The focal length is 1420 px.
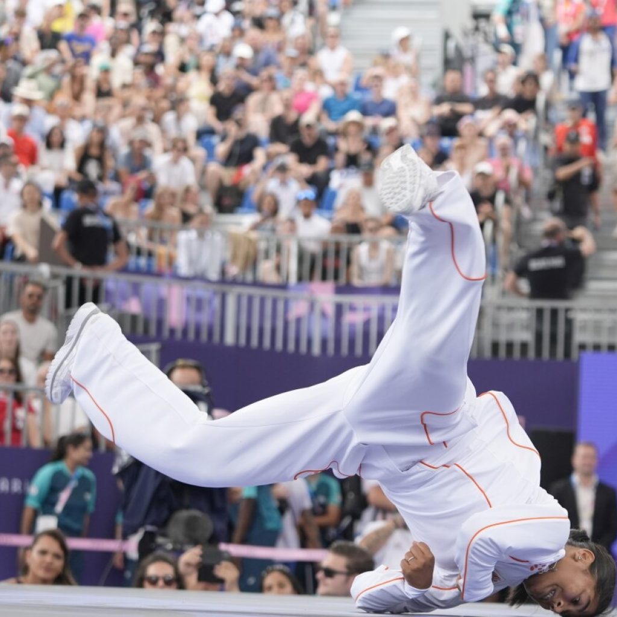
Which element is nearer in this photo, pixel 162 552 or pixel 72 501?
pixel 162 552

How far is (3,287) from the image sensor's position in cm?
1075

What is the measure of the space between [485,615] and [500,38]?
1344cm

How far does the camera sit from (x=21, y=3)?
18.1 meters

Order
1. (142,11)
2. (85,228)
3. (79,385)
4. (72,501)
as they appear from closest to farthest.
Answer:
(79,385), (72,501), (85,228), (142,11)

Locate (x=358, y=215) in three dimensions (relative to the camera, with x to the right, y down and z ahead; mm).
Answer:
(456, -854, 13016)

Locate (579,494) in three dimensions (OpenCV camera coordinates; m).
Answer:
(1.81, 1.24, 9.44)

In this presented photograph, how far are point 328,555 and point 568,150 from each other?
7.58m

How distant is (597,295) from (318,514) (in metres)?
4.55

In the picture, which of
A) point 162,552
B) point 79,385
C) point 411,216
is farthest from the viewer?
point 162,552

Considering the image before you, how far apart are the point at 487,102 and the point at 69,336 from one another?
426 inches

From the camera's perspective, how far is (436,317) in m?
4.79

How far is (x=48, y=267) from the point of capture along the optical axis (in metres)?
10.8

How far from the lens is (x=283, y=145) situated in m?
15.2

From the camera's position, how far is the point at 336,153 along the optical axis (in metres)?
14.8

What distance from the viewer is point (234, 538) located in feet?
30.6

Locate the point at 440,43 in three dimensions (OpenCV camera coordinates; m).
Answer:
(1.80, -3.63, 19.41)

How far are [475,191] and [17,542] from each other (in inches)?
235

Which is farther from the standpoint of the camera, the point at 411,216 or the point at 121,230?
the point at 121,230

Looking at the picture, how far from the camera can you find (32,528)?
8945mm

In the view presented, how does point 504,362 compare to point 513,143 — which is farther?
point 513,143

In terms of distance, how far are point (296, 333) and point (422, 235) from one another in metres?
7.50

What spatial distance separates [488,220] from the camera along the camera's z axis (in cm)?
1277
